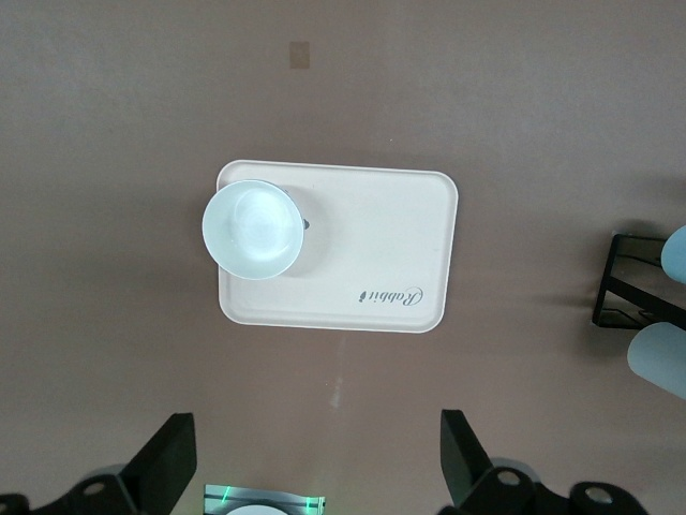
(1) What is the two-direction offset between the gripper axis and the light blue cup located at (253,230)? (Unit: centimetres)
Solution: left: 10.8 cm / up: 7.1 cm
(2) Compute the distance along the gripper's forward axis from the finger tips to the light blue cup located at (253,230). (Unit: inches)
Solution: 14.6 in
